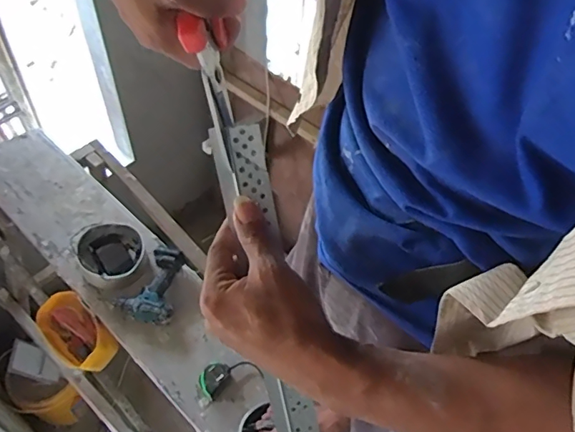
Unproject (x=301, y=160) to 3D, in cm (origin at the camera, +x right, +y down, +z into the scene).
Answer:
(7.6, -30.1, 261.2)

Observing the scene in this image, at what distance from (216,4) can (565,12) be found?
0.189m

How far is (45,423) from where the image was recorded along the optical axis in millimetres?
2293

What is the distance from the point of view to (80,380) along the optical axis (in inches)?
63.20

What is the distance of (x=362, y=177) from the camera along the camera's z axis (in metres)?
0.341

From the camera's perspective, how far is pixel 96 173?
5.898ft

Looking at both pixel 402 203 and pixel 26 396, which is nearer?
pixel 402 203

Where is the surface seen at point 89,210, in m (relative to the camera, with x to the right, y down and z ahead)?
(-0.633, -0.017, 1.539)

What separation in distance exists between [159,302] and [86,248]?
0.307 metres

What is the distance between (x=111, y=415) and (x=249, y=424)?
1.785ft

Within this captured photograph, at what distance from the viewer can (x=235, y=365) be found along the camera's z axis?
121.7 centimetres

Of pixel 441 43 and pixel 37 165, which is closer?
pixel 441 43

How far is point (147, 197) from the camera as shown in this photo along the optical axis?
5.978 ft

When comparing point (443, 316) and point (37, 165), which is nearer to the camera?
point (443, 316)

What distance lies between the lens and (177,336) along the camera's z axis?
50.59 inches

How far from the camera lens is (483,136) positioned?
0.803 feet

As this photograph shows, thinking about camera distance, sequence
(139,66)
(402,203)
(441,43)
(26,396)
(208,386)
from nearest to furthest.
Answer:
(441,43) < (402,203) < (208,386) < (26,396) < (139,66)

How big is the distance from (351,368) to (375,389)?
0.018 metres

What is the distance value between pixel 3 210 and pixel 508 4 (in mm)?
1699

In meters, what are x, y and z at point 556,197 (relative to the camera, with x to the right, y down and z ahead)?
(0.132, -0.009, 0.237)

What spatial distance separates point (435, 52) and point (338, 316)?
0.939ft

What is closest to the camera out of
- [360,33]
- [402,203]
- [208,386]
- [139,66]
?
[402,203]

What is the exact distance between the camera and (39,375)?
2.111m
